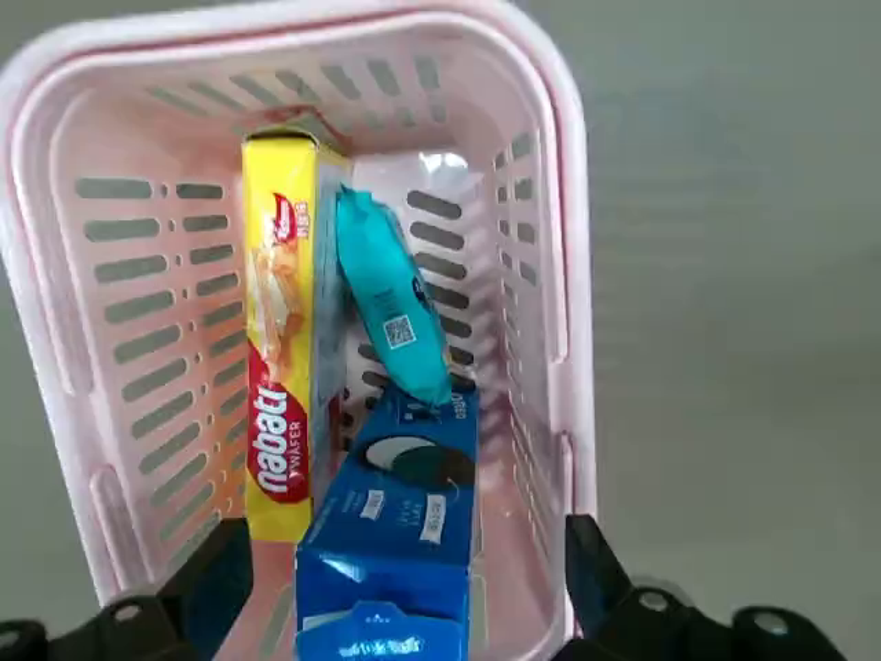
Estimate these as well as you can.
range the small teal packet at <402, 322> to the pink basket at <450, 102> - 11.2 cm.
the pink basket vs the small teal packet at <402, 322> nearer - The pink basket.
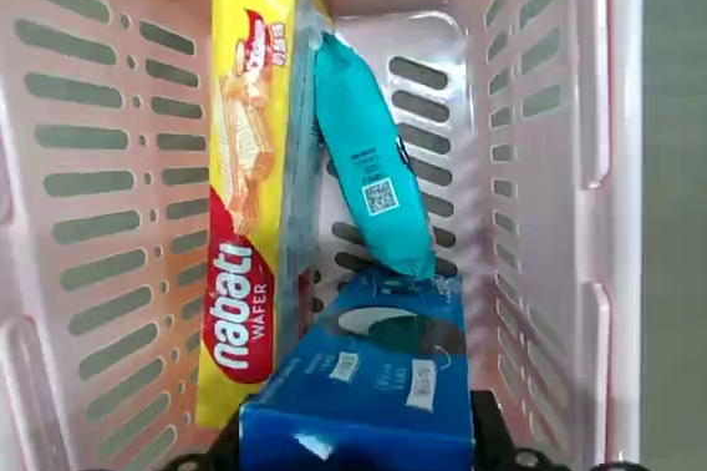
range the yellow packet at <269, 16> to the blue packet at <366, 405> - 14.3 cm.
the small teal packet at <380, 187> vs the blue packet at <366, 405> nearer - The blue packet.
